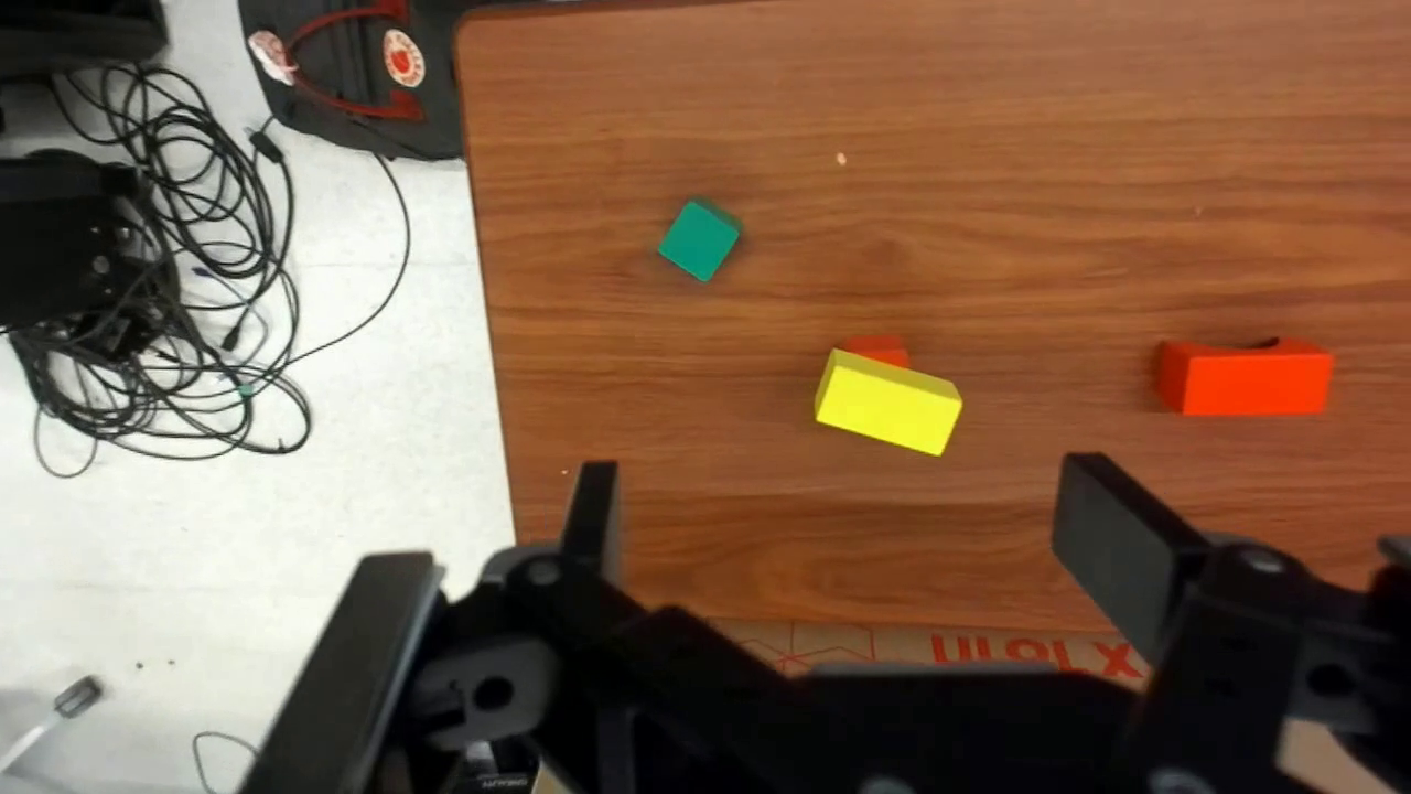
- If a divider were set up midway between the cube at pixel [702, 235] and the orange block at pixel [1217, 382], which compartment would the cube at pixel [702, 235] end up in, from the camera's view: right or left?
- left
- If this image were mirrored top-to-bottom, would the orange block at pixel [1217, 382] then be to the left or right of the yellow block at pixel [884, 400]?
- right
